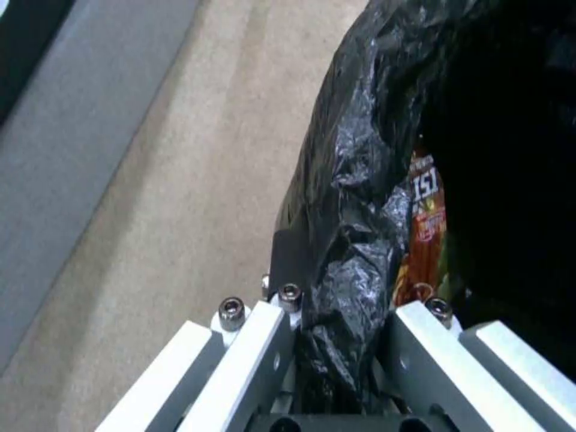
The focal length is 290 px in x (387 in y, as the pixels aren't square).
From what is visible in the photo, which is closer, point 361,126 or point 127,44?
point 361,126

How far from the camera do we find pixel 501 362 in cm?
7.2

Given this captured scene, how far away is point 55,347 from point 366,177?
523 mm

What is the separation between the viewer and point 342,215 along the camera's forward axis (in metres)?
0.09

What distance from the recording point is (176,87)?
1.906 feet

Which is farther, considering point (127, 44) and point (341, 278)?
point (127, 44)

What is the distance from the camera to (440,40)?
3.95 inches

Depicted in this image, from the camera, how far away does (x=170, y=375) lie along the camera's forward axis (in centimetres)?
7.3

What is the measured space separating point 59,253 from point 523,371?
0.56 meters

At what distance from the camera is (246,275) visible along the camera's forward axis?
44.7 centimetres

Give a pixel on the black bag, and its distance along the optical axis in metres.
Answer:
(354,198), 0.093 metres

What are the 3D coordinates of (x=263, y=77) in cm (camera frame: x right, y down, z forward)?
(-5.3, -21.0, 57.8)

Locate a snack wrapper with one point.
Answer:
(424, 225)

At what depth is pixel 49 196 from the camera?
408 mm

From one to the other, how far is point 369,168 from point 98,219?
20.95 inches

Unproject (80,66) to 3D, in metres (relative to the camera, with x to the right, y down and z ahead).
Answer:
(-0.291, -0.159, 0.402)

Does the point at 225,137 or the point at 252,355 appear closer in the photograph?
the point at 252,355

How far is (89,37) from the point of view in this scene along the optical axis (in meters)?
0.41

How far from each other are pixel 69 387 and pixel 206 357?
0.46m
